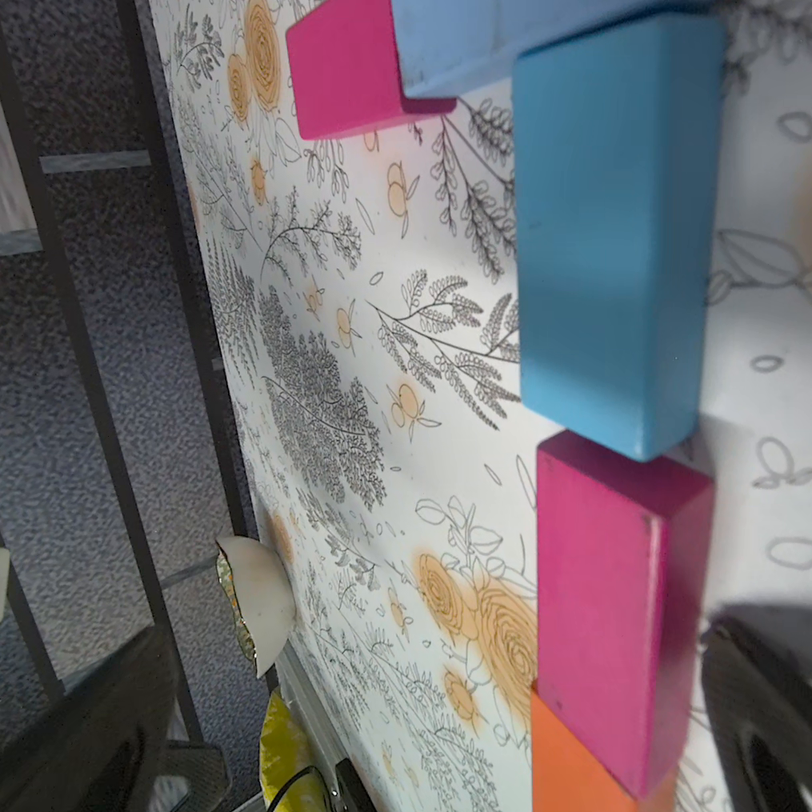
Query: For pointing straight at the blue wooden block at (614, 95), is the needed shift up or down in the camera frame?
Result: up
Query: What two moves in the plane normal to the approach direction would put the TCP in line with the magenta block at (626, 515) (millimeters)? Number only. Count right and up as positive.
Result: [+32, +23]
Query: Measure the sideways offset of the blue wooden block at (614, 95) from the jaws. (Unit: millimeters) Number only. Positive means right.
Result: +25
